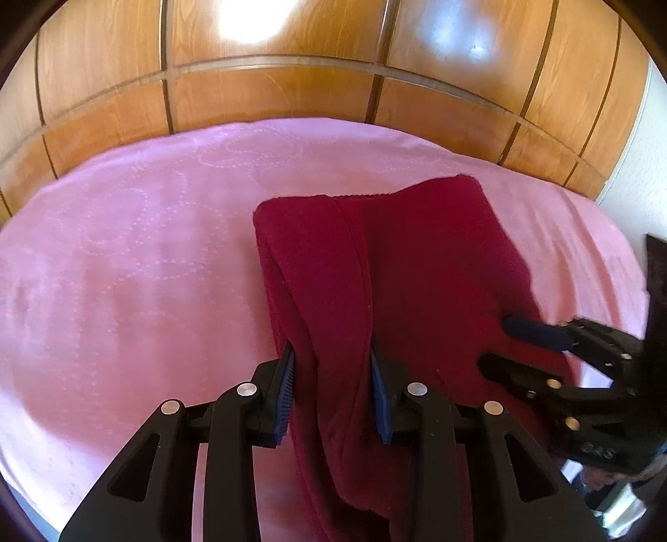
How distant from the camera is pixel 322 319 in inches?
4.42

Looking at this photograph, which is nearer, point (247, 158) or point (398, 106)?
point (247, 158)

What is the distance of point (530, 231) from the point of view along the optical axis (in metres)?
0.294

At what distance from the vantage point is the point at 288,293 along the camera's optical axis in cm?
12.4

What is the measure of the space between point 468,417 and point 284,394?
0.063m

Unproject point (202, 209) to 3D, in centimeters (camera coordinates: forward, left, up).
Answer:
(22.6, 13.0, 6.7)

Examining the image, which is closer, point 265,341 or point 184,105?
point 265,341

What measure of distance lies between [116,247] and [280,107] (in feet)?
1.176

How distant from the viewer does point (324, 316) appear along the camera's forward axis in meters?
0.113

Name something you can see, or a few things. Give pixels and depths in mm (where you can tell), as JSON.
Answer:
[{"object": "pink bedspread", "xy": [125, 271], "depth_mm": 172}, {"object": "white wall", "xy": [650, 175]}, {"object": "wooden wardrobe", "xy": [271, 83], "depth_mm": 341}, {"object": "dark red garment", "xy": [417, 267]}]

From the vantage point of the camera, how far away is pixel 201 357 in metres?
0.144

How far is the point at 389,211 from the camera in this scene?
17.1 centimetres

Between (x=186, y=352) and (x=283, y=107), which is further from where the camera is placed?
(x=283, y=107)

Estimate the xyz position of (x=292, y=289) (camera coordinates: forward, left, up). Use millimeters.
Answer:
(122, 19, -6)

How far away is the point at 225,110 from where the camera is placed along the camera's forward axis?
1.185 feet

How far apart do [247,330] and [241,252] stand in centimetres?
7.1

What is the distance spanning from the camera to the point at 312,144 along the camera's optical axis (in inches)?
13.17

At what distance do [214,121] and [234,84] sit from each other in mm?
80
